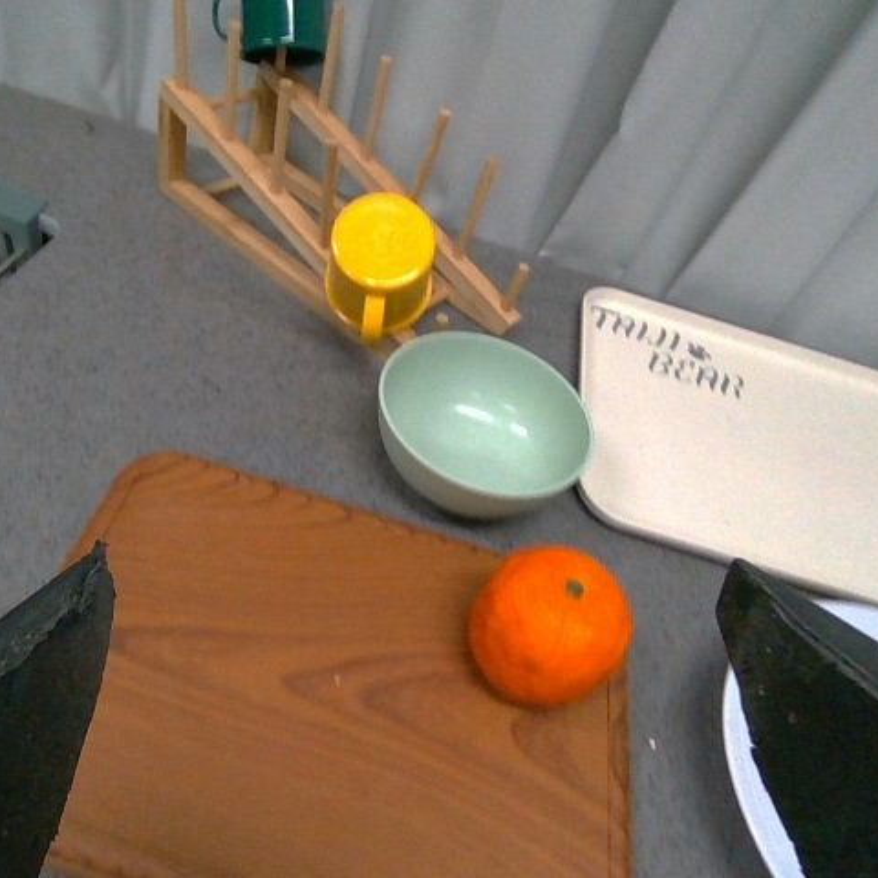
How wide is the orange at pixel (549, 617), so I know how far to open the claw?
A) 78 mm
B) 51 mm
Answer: A
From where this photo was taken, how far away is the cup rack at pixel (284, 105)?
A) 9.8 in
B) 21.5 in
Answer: B
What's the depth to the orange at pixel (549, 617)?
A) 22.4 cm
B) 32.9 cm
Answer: B
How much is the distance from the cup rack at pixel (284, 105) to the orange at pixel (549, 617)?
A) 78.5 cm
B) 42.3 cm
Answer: B
